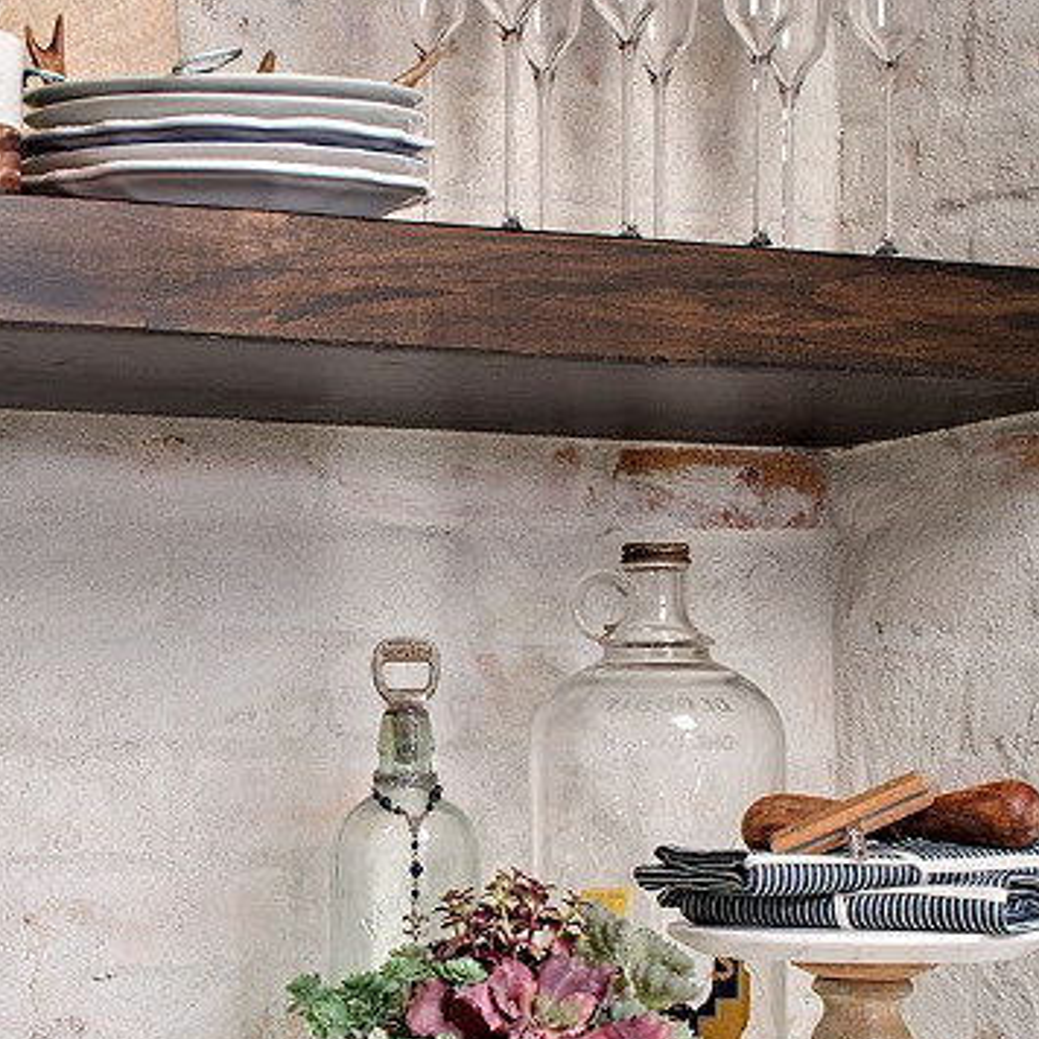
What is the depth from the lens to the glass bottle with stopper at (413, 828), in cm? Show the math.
Edge pixels: (379, 642), (379, 964)
True size parallel to the image plane: about 22.1 cm
Apparent size = 964 - 642 = 322 px
Focal length: about 2730 px
Depth = focal length * true size / apparent size = 2730 * 22.1 / 322 = 187.4 cm
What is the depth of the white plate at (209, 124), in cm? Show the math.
Edge pixels: (28, 127), (420, 129)
True size parallel to the image plane: about 22.2 cm
Apparent size = sqrt((420 - 28)^2 + (129 - 127)^2) = 392 px
Depth = focal length * true size / apparent size = 2730 * 22.2 / 392 = 154.6 cm
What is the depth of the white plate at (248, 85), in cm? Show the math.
Edge pixels: (30, 90), (422, 92)
True size parallel to the image plane: about 22.2 cm
Apparent size = sqrt((422 - 30)^2 + (92 - 90)^2) = 392 px
Depth = focal length * true size / apparent size = 2730 * 22.2 / 392 = 154.6 cm
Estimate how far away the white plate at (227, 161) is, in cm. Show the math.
Edge pixels: (28, 158), (430, 171)
True size parallel to the image plane: about 22.9 cm
Apparent size = sqrt((430 - 28)^2 + (171 - 158)^2) = 402 px
Depth = focal length * true size / apparent size = 2730 * 22.9 / 402 = 155.5 cm
